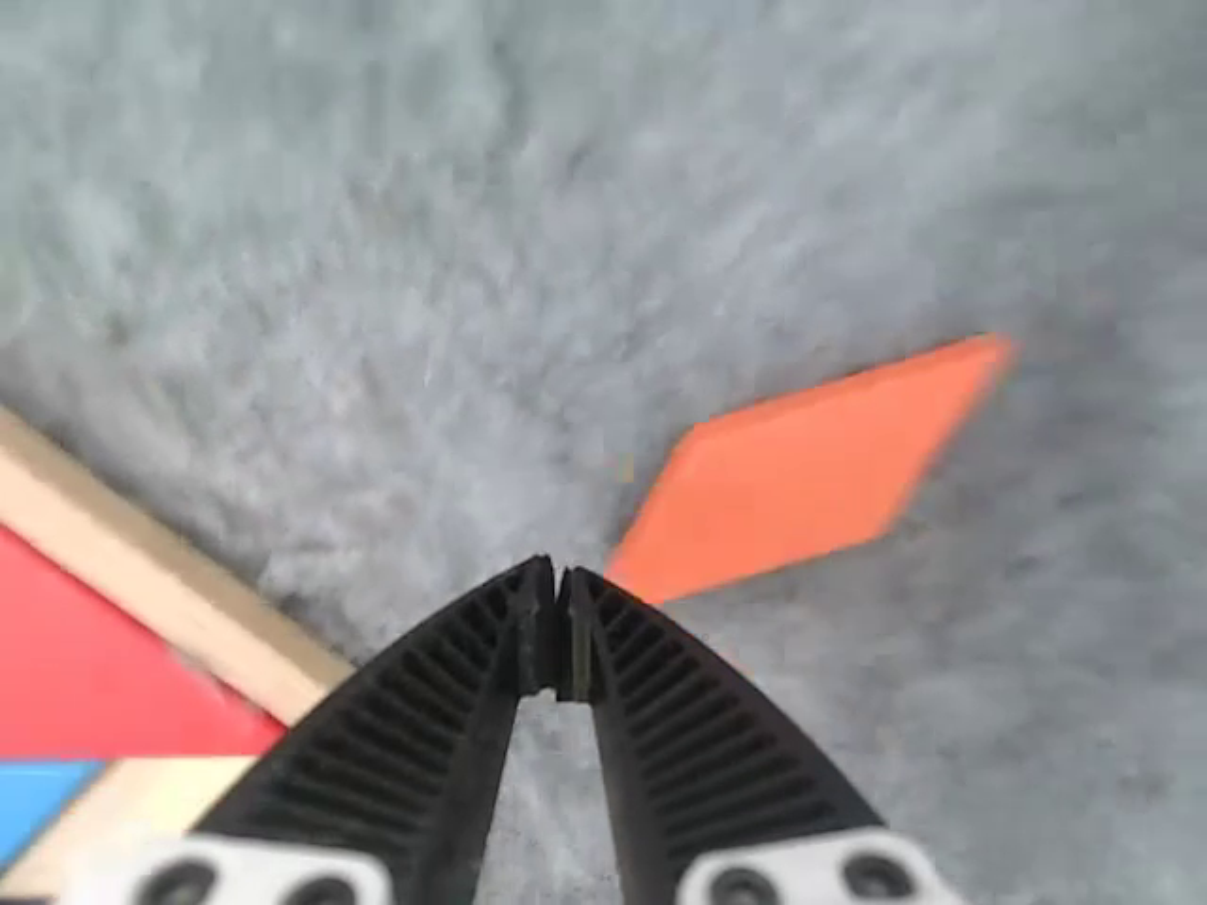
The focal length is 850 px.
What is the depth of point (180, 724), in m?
0.145
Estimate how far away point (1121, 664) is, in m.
0.166
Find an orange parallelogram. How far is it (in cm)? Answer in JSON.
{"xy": [811, 474], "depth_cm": 14.1}
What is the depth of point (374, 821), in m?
0.082
